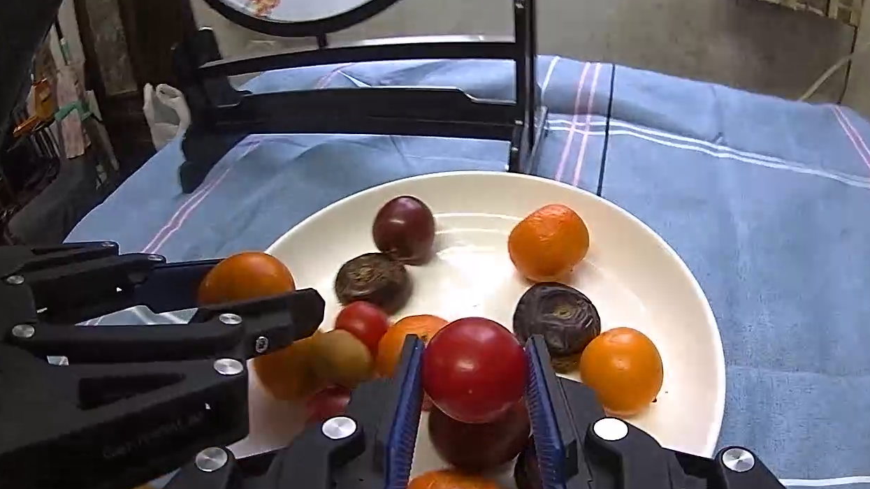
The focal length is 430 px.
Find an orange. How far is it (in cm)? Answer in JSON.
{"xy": [548, 244], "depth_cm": 22.5}
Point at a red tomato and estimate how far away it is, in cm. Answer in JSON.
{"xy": [474, 363], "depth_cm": 10.5}
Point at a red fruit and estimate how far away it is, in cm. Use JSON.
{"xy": [486, 446], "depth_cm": 14.7}
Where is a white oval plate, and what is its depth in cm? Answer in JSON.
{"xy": [633, 275], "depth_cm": 23.1}
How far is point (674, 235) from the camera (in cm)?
27.9
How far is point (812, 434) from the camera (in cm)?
15.5
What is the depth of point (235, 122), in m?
0.397
